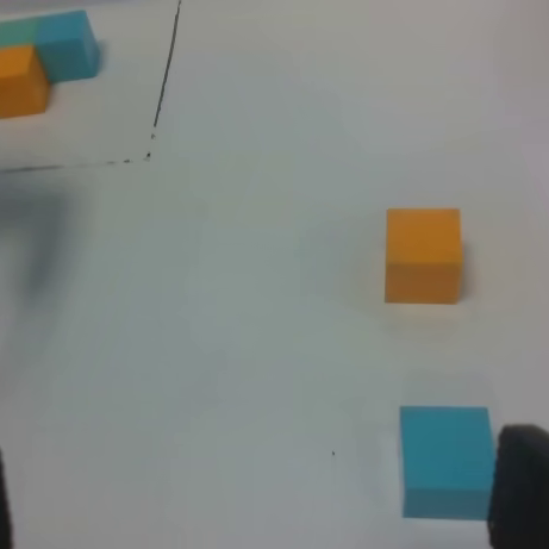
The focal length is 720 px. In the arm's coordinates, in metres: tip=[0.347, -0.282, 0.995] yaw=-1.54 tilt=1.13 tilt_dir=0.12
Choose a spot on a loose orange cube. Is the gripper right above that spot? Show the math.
Loose orange cube: pixel (423, 254)
Where the gripper would land: below the image
Error right in the image ≈ 0.079 m
Error up in the image ≈ 0.204 m
Image right, in the arm's axes = (cos(yaw), sin(yaw)) = (cos(-1.54), sin(-1.54)) = (0.031, -1.000)
Image up, in the arm's axes = (-sin(yaw), cos(yaw)) = (1.000, 0.031)
Move = error right × image right + error up × image up = 0.079 × (0.031, -1.000) + 0.204 × (1.000, 0.031) = (0.206, -0.073) m
Goal = tip + move = (0.347, -0.282) + (0.206, -0.073) = (0.553, -0.355) m
Length of the move = √(0.206² + (-0.073)²) = 0.219 m
Lined up (within 0.02 m)? 0.219 ≥ 0.02, so no
